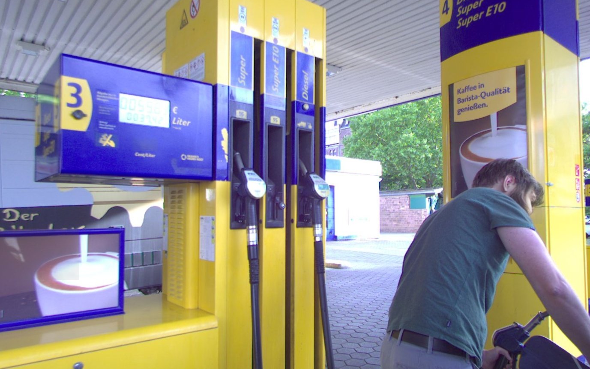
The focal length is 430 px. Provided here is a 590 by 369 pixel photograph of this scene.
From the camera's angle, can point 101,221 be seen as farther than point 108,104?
Yes

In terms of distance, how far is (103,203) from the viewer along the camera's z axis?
16.0ft

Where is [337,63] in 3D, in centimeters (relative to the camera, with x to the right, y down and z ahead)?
(19, -52, 190)

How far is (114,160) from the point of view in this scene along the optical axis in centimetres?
121

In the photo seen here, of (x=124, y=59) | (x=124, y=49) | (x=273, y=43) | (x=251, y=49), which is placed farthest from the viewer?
(x=251, y=49)

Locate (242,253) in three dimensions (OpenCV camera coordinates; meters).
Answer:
(-1.92, 2.45, 15.63)

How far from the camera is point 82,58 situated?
1360 millimetres

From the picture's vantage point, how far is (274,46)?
1.57 m

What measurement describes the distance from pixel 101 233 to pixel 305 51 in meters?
4.12

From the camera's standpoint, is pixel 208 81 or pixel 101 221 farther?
pixel 101 221

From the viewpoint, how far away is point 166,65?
4.52ft

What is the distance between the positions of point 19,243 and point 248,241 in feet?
52.1

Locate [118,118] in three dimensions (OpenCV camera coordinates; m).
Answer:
(-0.59, -0.21, 1.44)

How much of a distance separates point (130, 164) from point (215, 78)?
0.41 m

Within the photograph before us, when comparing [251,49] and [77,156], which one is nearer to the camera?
[77,156]

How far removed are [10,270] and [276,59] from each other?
13.4ft

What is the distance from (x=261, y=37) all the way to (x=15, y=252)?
422 cm

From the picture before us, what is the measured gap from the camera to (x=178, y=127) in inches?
53.0

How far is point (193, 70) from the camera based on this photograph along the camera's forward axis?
56.6 inches

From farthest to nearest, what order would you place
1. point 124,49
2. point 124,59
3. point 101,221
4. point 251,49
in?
point 101,221
point 251,49
point 124,59
point 124,49

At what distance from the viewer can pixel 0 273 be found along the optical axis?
14.2 ft

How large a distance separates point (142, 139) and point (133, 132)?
37 millimetres

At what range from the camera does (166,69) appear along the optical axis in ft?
4.43
